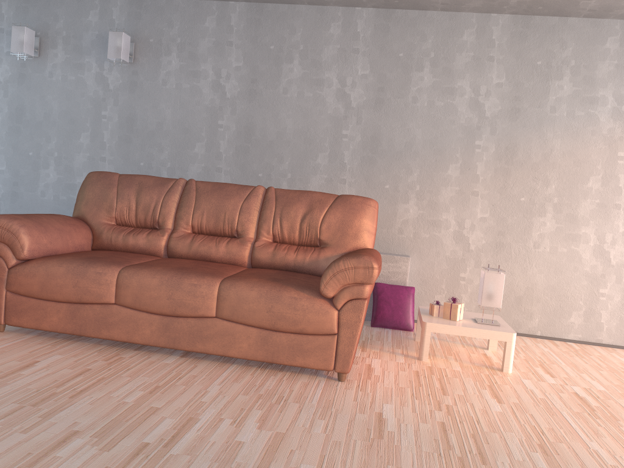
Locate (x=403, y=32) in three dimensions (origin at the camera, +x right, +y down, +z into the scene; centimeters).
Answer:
(72, -160, 428)

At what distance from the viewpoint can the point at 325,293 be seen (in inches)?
106

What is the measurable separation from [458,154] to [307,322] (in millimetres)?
2232

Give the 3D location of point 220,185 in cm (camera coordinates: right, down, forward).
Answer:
(-61, -32, 361)

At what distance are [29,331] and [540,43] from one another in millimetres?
4057

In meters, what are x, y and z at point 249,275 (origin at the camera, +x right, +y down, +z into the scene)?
(-0.35, 0.23, 2.99)

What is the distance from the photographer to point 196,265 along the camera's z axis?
3119mm

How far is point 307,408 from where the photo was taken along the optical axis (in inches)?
92.3

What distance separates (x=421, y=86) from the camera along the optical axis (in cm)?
428

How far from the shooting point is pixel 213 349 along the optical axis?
9.20ft

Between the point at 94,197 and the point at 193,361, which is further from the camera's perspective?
the point at 94,197

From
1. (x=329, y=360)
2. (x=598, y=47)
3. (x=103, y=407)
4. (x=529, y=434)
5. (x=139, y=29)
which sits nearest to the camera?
(x=103, y=407)

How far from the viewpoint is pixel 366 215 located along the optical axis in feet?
11.2

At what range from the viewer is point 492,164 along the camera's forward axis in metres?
4.23

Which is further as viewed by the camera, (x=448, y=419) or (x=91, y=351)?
(x=91, y=351)

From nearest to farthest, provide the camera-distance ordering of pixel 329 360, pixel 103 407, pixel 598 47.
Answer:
pixel 103 407 → pixel 329 360 → pixel 598 47

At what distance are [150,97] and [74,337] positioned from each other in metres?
2.36

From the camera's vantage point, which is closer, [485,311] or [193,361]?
[193,361]

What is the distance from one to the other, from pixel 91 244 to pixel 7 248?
63 centimetres

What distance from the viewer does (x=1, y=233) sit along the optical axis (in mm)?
2942

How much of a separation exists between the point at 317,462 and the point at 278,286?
1.07 m

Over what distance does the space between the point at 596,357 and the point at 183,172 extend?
3485 millimetres

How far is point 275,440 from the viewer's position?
201 centimetres
